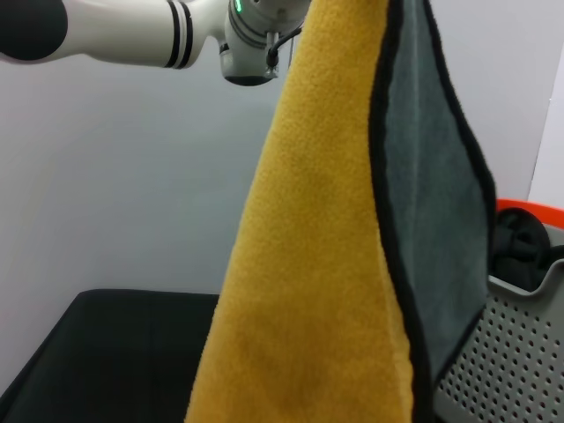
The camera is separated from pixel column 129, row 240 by 763 mm.
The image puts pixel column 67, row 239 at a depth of 749 mm.
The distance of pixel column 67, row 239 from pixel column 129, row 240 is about 82 mm.
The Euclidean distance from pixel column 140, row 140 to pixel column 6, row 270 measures 261 mm.
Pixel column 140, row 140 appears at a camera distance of 733 mm.
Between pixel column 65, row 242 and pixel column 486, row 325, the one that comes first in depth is pixel column 486, row 325.
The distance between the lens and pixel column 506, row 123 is 809 mm.
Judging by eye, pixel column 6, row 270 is 748 mm from the camera.
